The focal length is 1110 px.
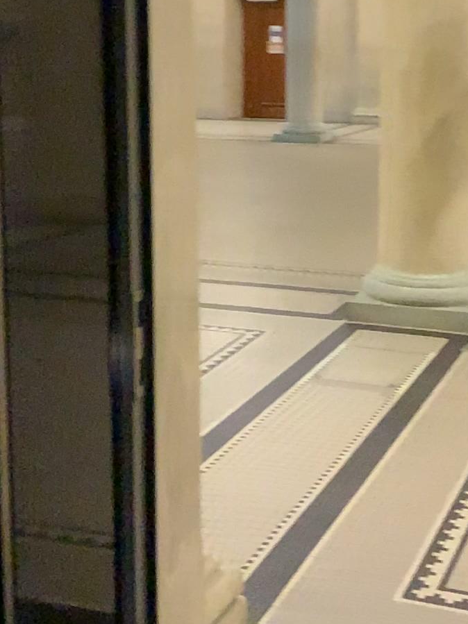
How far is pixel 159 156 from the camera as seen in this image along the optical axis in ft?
7.28

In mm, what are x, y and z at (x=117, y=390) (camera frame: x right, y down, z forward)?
(-191, 128, 1885)

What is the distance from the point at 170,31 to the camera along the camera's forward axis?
86.3 inches

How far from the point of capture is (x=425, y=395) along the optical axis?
15.5ft

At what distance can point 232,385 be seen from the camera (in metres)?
4.94

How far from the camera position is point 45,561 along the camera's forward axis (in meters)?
3.17

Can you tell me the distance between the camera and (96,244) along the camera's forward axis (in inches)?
69.7

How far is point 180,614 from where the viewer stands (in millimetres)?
2438

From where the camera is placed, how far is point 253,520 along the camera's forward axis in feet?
11.8

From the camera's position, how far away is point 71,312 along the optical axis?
175 centimetres
